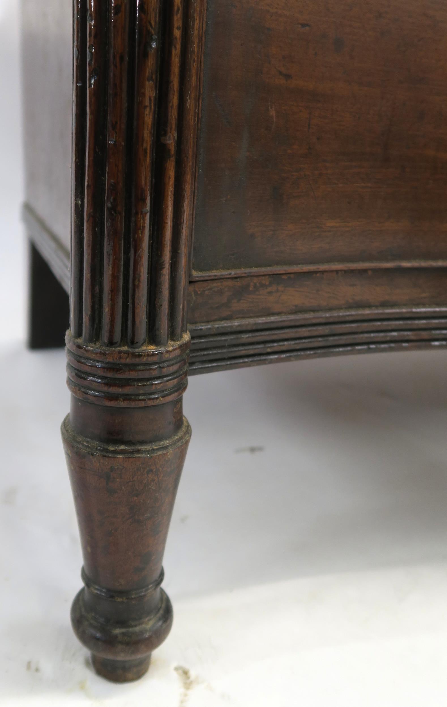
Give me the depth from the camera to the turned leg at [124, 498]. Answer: Approx. 53.9cm
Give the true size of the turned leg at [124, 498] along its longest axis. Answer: Approx. 16.0cm
